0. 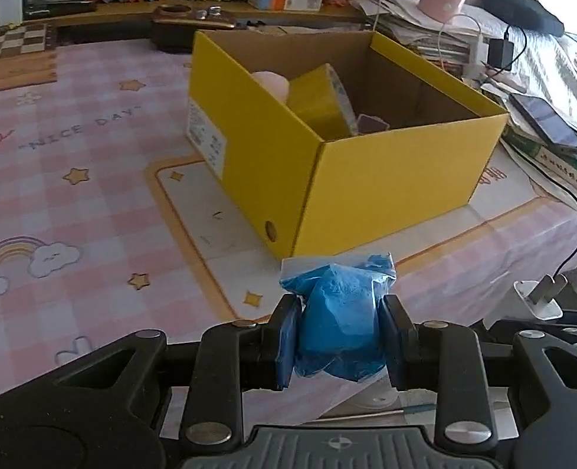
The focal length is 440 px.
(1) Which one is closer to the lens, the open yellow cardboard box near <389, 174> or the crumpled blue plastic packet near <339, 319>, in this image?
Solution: Out of the open yellow cardboard box near <389, 174> and the crumpled blue plastic packet near <339, 319>, closest to the camera is the crumpled blue plastic packet.
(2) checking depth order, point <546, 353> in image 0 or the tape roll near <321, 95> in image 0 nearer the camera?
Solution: Comparing point <546, 353> in image 0 and the tape roll near <321, 95> in image 0, the smaller distance from the camera belongs to point <546, 353> in image 0.
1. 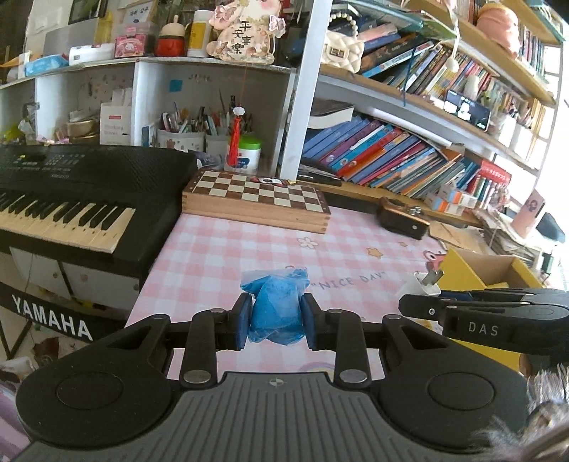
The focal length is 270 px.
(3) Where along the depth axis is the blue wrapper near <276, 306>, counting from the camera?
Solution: Along the camera's viewing axis, the blue wrapper near <276, 306> is 13.4 cm out.
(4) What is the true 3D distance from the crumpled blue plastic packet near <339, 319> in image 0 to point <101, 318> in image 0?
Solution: A string stretched from the crumpled blue plastic packet near <339, 319> in image 0 to point <101, 318> in image 0 would measure 20.7 cm.
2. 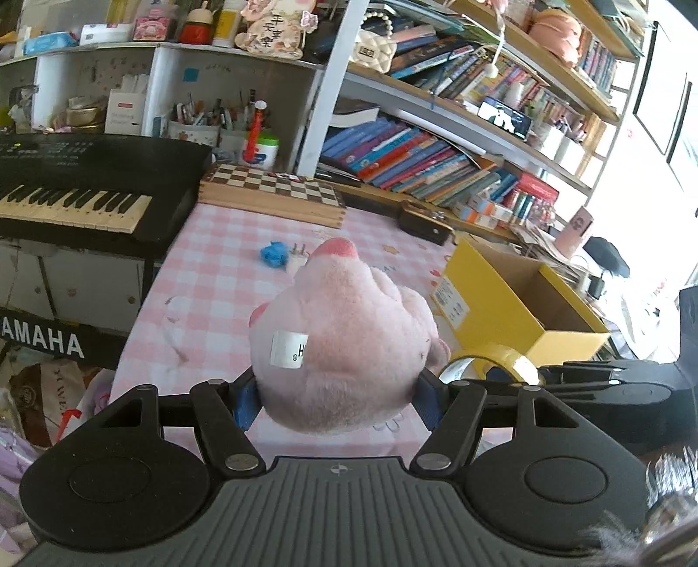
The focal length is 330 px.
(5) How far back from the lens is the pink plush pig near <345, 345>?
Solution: Seen from the camera, the pink plush pig near <345, 345> lies at a depth of 10.4 cm.
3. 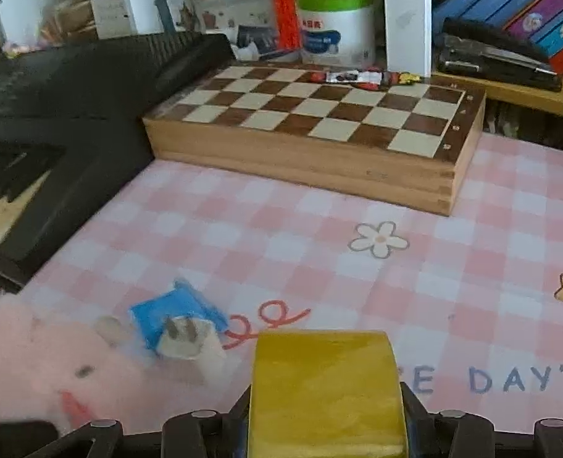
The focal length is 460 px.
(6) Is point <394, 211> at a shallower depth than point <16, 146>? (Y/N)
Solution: Y
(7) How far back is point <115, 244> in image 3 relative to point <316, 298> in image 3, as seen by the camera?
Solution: The range offset of point <115, 244> in image 3 beyond point <316, 298> in image 3 is 7.4 cm.
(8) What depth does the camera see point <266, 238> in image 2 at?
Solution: Point <266, 238> in image 2 lies at roughly 53.3 cm from the camera.
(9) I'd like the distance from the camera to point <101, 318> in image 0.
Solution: From the lens, point <101, 318> in image 0 is about 28.0 cm away.
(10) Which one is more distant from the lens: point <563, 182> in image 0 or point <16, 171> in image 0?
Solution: Comparing point <563, 182> in image 0 with point <16, 171> in image 0, the object at greater depth is point <563, 182> in image 0.
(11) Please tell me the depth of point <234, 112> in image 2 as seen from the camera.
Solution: Relative to the camera, point <234, 112> in image 2 sits at a depth of 76.7 cm.
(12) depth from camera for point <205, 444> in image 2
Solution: Point <205, 444> in image 2 appears at a camera distance of 6.6 cm.
